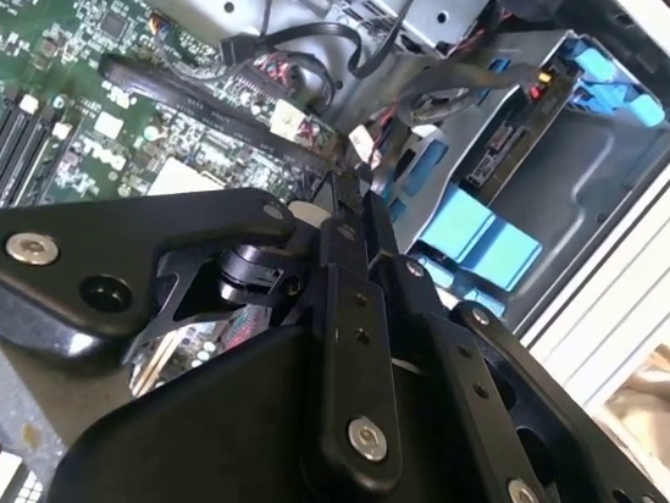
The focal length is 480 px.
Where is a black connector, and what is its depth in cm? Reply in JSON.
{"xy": [239, 49], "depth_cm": 26.6}
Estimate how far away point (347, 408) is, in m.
0.067
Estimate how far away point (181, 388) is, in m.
0.067
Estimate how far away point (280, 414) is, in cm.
7.0
